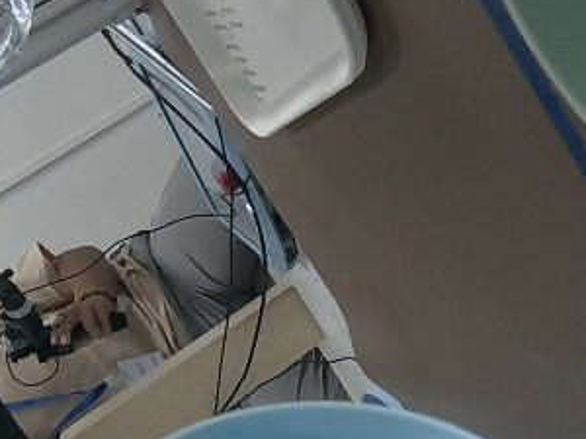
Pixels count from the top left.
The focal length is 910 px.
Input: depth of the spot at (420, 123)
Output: 39.8 cm
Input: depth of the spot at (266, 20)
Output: 47.8 cm
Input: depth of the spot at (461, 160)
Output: 38.5 cm
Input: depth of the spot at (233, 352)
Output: 126.8 cm
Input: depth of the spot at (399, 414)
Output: 18.9 cm
